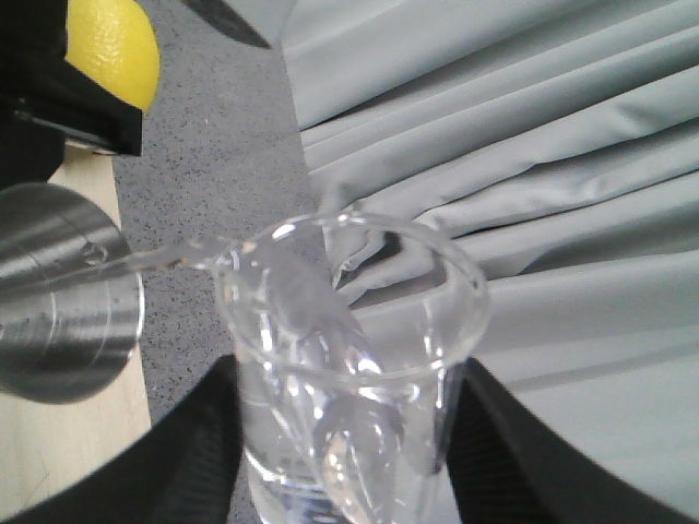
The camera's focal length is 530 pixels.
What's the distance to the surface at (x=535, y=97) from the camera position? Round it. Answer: approximately 0.54 m
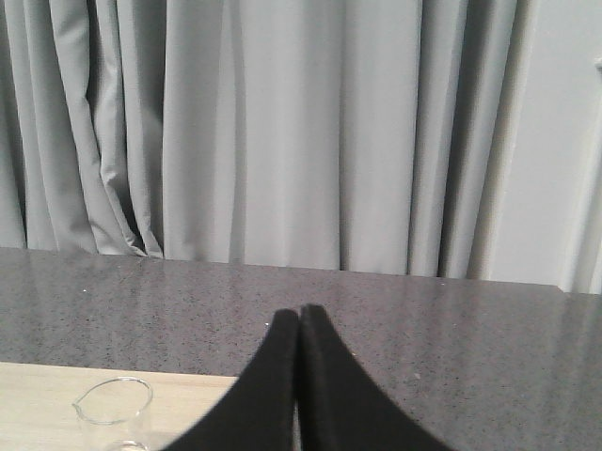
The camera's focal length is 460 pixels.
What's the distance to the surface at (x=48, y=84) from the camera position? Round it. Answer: approximately 0.68 m
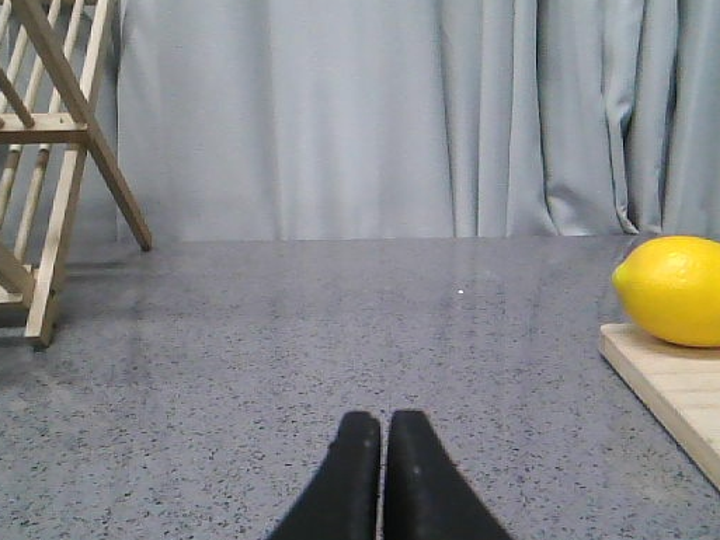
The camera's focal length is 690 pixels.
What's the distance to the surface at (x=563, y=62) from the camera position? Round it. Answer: approximately 0.71 m
